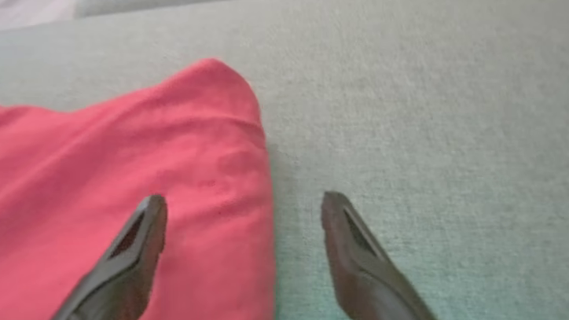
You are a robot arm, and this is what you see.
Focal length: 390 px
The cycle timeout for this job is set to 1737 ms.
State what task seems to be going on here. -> The gripper seems to be handling a piece of cloth, perhaps about to grasp it or just having let it go.
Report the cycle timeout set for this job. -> The cycle timeout is 1737 ms.
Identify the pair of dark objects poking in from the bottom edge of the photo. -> They appear to be the two fingers of the gripper.
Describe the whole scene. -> A red piece of fabric lies on a grey-green surface, filling much of the left side of the view. Two dark gripper fingers reach in from the bottom, one over the fabric and the other over the bare surface. A paler area shows at the top left corner.
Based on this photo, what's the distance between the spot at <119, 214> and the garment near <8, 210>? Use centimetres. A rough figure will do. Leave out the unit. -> 4
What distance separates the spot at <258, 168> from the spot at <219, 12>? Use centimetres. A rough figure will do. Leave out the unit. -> 20
